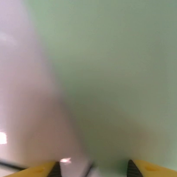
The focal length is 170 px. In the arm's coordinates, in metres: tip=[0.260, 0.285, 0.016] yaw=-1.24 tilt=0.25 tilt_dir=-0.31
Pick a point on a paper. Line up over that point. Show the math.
Paper: pixel (146, 78)
Spot straight below the gripper: (91, 163)
Gap right in the image ≈ 0.030 m
Gap up in the image ≈ 0.048 m
Image right, in the arm's axes = (cos(yaw), sin(yaw)) = (cos(-1.24), sin(-1.24)) = (0.325, -0.946)
Image up, in the arm's axes = (-sin(yaw), cos(yaw)) = (0.946, 0.325)
Move = gap right × image right + gap up × image up = 0.030 × (0.325, -0.946) + 0.048 × (0.946, 0.325) = (0.055, -0.013) m
Goal = tip + move = (0.260, 0.285) + (0.055, -0.013) = (0.315, 0.272) m
Length of the move = √(0.055² + (-0.013)²) = 0.057 m
Lined up to begin with (within 0.02 m)? 0.057 ≥ 0.02, so no
